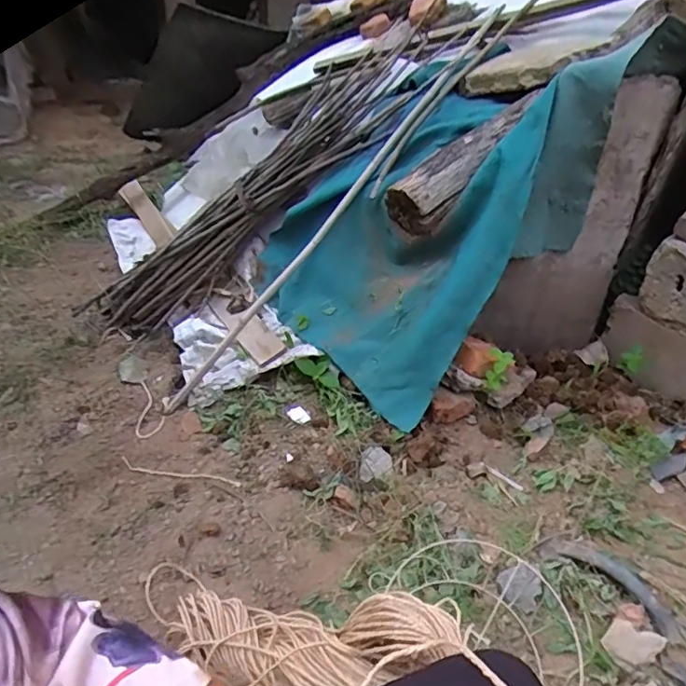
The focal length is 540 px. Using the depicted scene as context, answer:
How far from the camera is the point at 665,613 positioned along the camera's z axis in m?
0.884

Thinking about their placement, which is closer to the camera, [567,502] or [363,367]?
[567,502]

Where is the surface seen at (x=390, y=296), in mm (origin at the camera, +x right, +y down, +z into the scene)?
(117, -115, 1336)

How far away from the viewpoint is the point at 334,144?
4.948 feet

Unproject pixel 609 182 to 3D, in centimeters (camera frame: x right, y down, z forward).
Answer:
(61.2, -37.0, 123.1)

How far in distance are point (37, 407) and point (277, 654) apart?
0.897 meters

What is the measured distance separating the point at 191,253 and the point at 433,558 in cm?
103.1

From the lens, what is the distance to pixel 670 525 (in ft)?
3.503

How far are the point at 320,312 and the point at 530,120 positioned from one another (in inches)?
27.45

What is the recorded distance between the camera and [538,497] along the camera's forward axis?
112.3cm

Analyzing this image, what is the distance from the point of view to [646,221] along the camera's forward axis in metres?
1.355

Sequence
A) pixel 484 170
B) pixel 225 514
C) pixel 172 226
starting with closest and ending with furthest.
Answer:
pixel 225 514, pixel 484 170, pixel 172 226

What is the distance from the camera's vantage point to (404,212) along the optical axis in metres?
1.276

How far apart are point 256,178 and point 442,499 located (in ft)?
3.127

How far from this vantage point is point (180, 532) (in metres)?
1.037

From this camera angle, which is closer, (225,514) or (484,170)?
(225,514)

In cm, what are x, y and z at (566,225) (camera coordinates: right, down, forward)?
(52.8, -27.9, 126.6)

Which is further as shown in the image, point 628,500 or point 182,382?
point 182,382

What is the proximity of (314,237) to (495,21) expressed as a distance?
0.819 m

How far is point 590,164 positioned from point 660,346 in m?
0.510

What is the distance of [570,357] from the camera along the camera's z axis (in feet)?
4.694

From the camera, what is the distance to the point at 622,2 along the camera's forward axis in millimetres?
1578

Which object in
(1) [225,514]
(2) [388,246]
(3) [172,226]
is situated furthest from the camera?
(3) [172,226]
